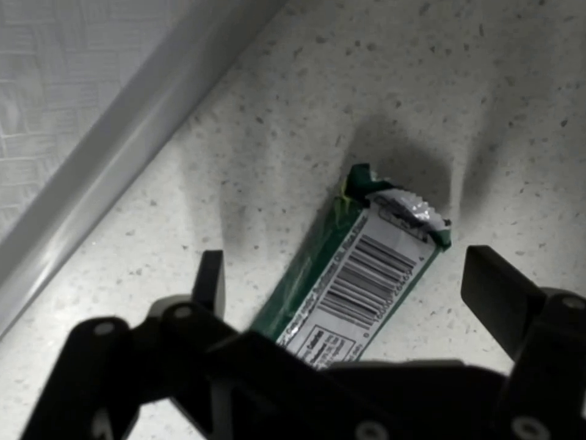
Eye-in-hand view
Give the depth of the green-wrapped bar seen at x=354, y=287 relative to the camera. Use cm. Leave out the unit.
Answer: 16.2
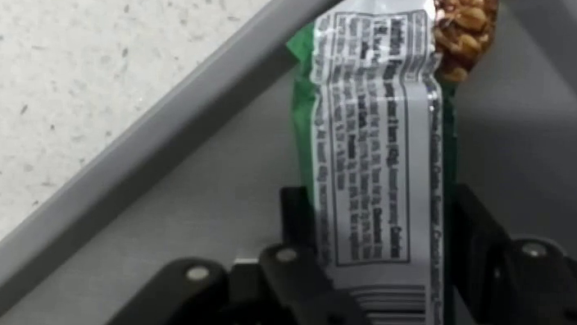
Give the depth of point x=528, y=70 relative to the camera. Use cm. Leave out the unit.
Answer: 19.6
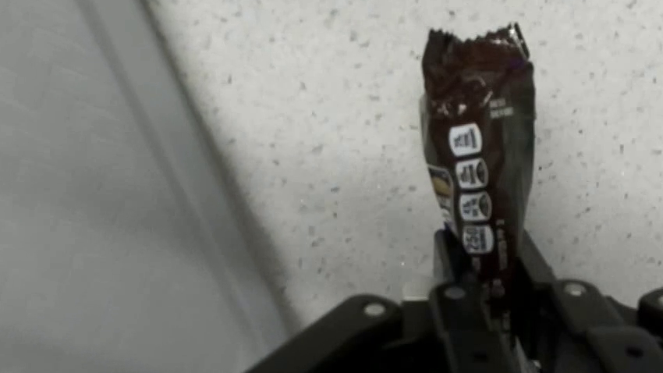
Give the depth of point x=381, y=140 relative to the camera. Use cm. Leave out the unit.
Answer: 20.0
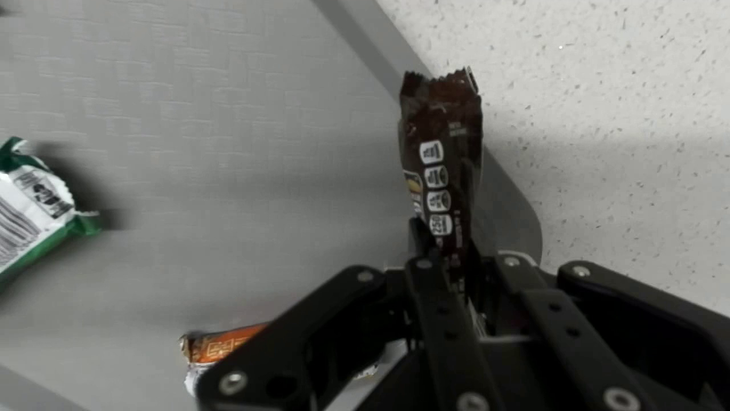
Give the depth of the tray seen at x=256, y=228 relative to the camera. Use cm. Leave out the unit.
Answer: 22.8
